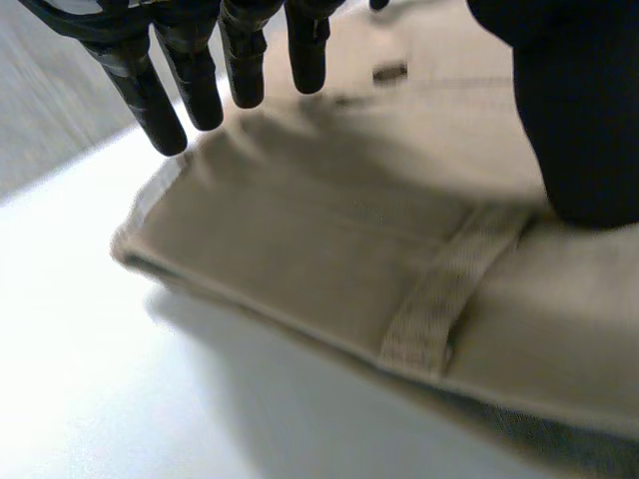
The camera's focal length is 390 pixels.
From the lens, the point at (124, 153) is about 0.454 m away.
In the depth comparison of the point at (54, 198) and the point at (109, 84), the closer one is the point at (54, 198).
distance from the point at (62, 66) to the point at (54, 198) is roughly 0.223 m
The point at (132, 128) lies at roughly 0.579 m from the camera.
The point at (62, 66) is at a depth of 0.510 m.
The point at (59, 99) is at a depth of 0.517 m.
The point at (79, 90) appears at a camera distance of 0.528 m.
